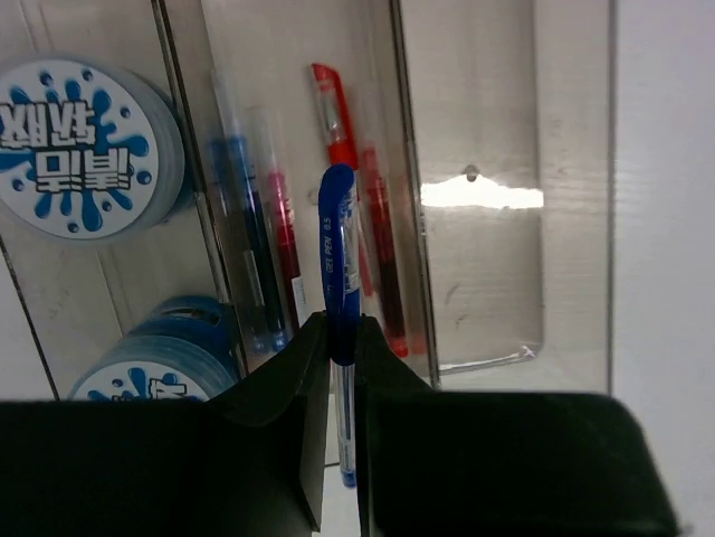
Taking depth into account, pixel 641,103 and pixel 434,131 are 4.3 inches apart.
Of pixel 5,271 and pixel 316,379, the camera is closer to pixel 316,379.
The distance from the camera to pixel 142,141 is 5.7 inches.
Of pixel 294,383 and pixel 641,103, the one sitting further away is pixel 641,103.
